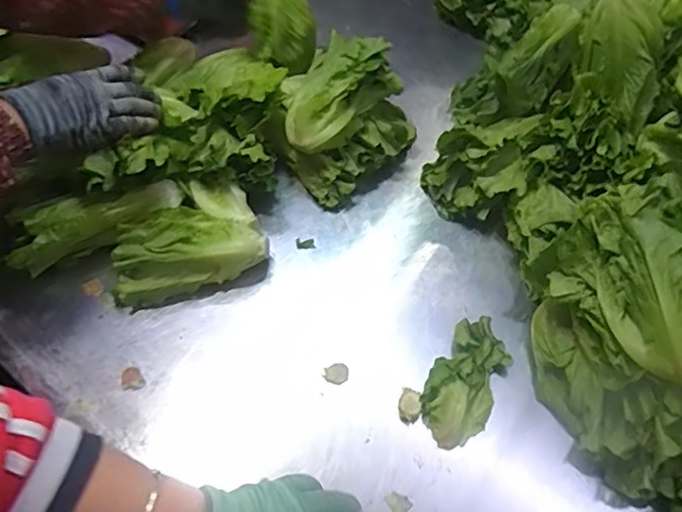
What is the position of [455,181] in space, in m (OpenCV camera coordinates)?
(0.133, -0.087, 0.652)

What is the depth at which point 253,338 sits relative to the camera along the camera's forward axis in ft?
1.929

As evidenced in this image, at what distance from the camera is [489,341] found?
0.563 meters

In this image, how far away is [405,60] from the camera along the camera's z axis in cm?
94.2

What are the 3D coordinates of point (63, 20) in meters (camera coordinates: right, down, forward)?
(-0.321, -0.274, 0.668)

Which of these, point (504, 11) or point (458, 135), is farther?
point (504, 11)

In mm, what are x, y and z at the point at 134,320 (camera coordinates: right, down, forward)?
(-212, 65, 598)

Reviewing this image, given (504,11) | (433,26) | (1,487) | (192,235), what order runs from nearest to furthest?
(1,487)
(192,235)
(504,11)
(433,26)

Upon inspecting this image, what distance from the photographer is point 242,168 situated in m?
0.627

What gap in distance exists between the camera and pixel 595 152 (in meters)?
0.563

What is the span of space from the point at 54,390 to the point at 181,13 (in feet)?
1.566

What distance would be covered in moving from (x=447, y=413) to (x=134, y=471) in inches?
10.55

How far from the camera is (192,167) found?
61.7cm

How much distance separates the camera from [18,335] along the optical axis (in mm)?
587

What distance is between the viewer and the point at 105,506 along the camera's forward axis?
37.7 cm

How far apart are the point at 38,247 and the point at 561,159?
54.8cm

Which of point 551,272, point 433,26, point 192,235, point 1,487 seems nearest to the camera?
point 1,487

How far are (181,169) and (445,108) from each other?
0.379 metres

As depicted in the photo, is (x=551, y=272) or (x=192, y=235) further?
(x=192, y=235)

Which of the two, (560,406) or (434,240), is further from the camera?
(434,240)

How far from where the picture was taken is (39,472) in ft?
1.193

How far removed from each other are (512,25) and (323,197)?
0.366 m

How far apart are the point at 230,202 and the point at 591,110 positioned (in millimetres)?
398
